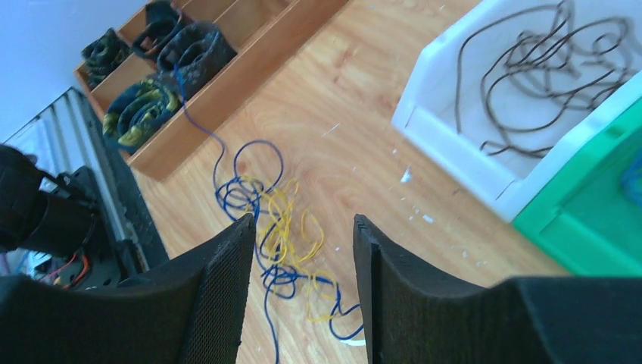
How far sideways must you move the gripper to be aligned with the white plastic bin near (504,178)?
13.0 centimeters right.
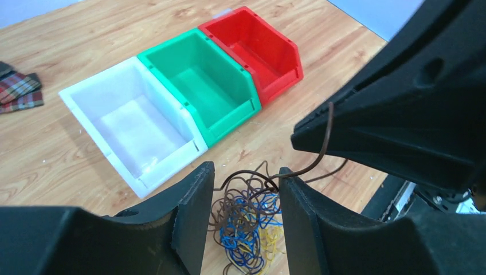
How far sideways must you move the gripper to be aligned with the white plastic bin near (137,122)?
19.0 centimeters left.
